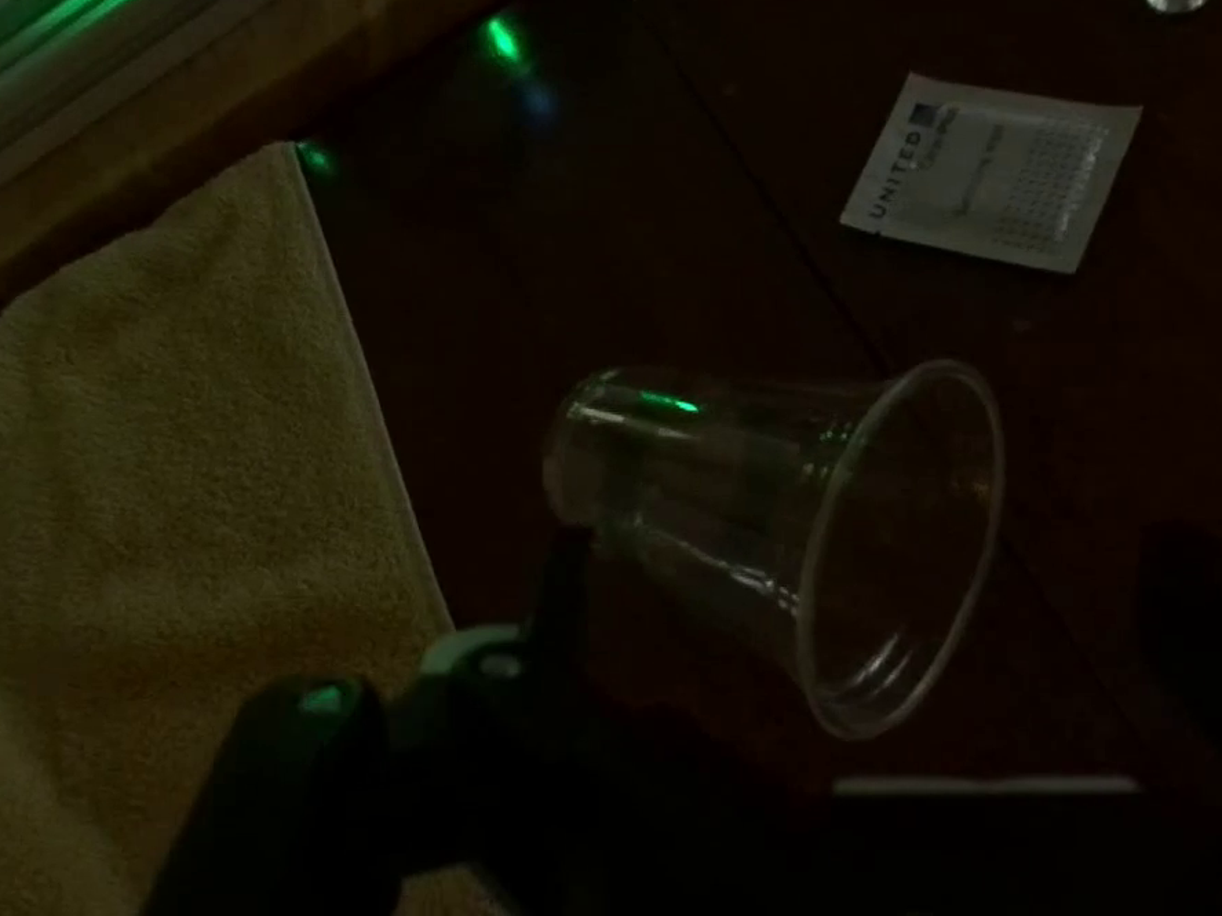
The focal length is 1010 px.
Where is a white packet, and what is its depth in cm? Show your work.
Position in the image: (993, 174)
Edges: (875, 143), (1108, 193)
Size in pixels = √((1108 - 875)² + (193 - 143)²) = 238 px
True size ≈ 7.8 cm
Depth = focal length × true size / size in pixels = 1010 × 7.8 / 238 = 33.1 cm
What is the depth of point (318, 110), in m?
0.481
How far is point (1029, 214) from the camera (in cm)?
31.5
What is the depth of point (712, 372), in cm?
33.9
